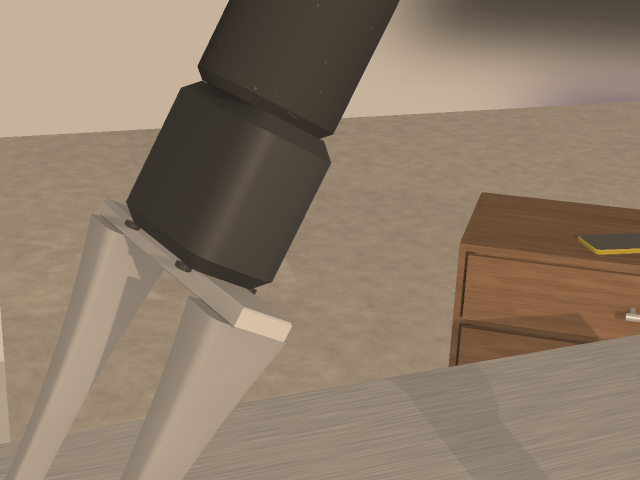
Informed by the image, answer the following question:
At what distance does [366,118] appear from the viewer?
5.076 metres

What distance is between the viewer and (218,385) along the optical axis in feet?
0.856

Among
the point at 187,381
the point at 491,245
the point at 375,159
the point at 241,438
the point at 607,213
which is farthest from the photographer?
the point at 375,159

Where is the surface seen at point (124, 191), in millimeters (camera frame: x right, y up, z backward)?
(-734, 182, -3707)

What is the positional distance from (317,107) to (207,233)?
4.6cm

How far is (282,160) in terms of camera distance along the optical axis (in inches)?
10.44

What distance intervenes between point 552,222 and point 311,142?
54.18 inches

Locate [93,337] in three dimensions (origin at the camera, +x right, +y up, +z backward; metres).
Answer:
(-0.071, -0.031, -0.311)

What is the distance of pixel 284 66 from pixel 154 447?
0.351ft

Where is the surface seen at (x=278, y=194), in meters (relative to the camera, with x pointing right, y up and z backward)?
(-0.011, 0.012, -0.268)

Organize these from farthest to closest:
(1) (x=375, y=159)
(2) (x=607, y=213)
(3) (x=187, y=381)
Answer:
(1) (x=375, y=159)
(2) (x=607, y=213)
(3) (x=187, y=381)

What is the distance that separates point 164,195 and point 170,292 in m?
2.556

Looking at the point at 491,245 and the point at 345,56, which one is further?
the point at 491,245

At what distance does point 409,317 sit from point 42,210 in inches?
57.73

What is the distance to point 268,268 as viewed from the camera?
0.275 meters

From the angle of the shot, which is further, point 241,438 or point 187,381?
point 241,438

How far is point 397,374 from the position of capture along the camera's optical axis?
2.376 m

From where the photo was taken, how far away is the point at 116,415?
7.027 feet

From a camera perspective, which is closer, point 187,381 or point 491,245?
point 187,381

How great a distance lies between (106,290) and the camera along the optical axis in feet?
1.010

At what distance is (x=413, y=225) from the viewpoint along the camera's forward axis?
3.455 m

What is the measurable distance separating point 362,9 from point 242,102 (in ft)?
0.136

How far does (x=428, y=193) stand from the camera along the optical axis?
3.835 meters
